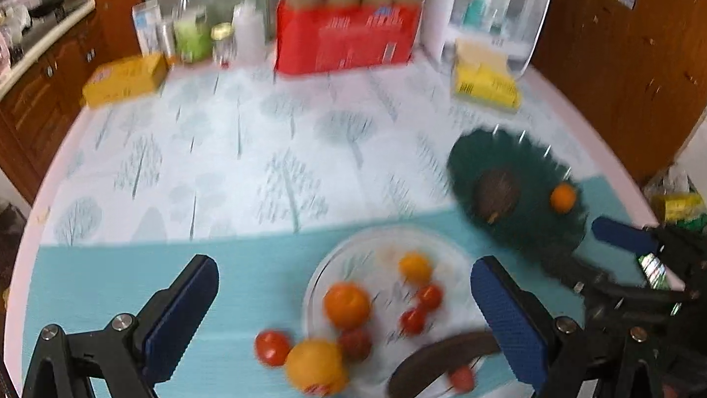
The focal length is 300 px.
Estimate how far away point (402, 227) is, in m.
0.34
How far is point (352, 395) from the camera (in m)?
0.22
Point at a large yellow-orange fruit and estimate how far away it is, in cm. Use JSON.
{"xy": [316, 366], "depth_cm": 19.7}
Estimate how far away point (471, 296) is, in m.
0.29
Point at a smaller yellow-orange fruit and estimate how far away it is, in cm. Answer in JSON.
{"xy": [415, 266], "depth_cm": 28.5}
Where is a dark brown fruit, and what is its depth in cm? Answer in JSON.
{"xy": [497, 194], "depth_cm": 32.3}
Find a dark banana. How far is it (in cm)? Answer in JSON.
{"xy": [441, 361], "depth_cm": 21.6}
